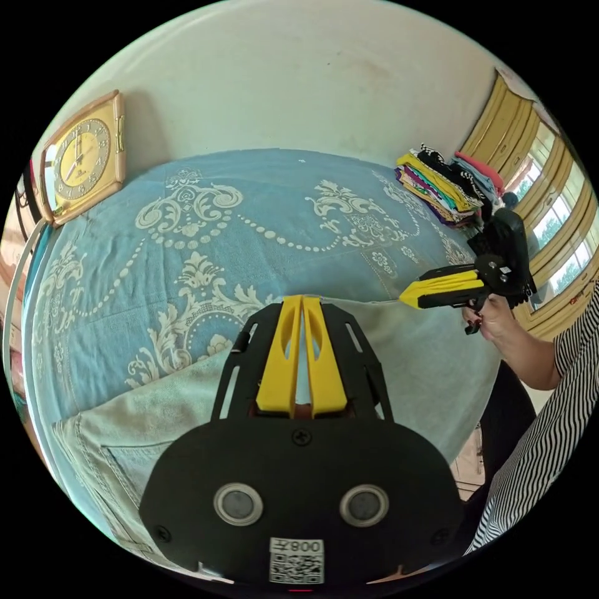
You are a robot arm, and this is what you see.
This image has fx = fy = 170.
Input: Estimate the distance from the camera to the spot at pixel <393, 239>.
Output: Roughly 42.9 centimeters
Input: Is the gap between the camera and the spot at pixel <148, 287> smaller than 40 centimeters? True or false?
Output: True
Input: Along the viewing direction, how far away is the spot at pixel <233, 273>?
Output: Roughly 27.2 centimeters
